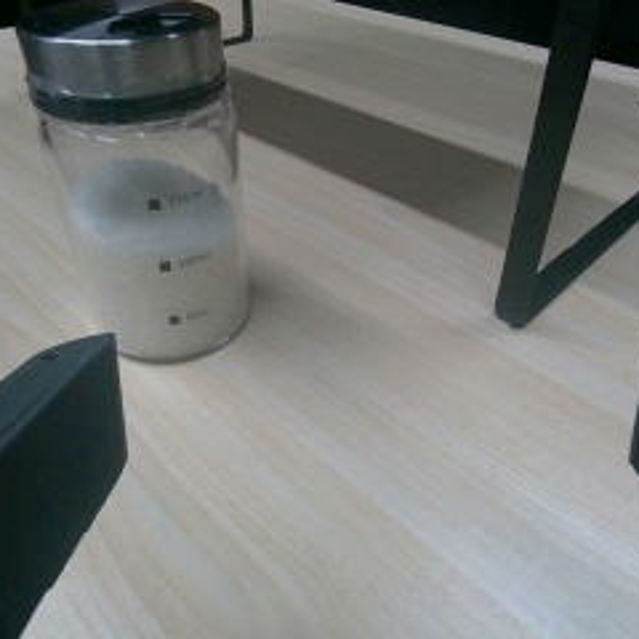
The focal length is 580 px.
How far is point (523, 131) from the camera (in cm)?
41.1
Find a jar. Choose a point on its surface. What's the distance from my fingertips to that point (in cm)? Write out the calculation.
Where the fingertips would meet: pixel (369, 352), depth ≈ 11.2 cm
Jar: pixel (139, 187), depth ≈ 18.6 cm
Ahead = object depth − fingertip depth = 18.6 − 11.2 = 7.4 cm
Right of the fingertips ≈ -6.8 cm
Down from the fingertips ≈ -4.9 cm
Total distance = √(ahead² + right² + down²) = √(7.4² + (-6.8)² + (-4.9)²) = 11.2 cm
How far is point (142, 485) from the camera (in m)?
0.182
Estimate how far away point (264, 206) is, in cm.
32.3
